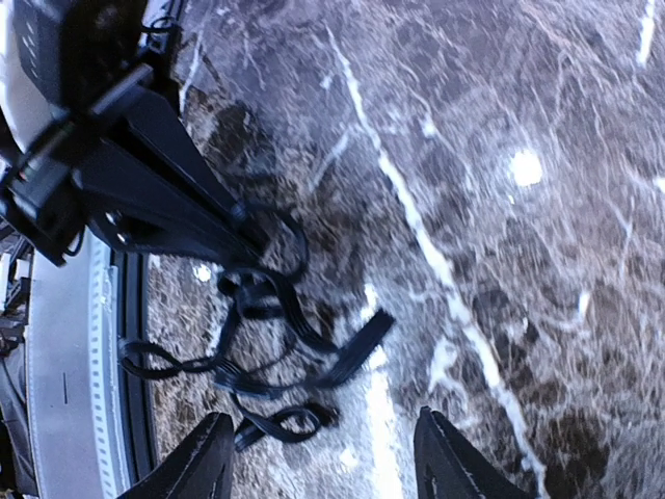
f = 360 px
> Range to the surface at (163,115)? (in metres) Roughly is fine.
Roughly 0.13 m from the viewpoint.
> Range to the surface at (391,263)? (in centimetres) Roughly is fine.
About 14 cm.
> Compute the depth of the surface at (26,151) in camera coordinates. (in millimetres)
Depth: 99 mm.
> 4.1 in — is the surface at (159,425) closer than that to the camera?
Nope
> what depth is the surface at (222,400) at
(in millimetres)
Approximately 180 mm.
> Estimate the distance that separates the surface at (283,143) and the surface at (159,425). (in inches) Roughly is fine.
~8 in
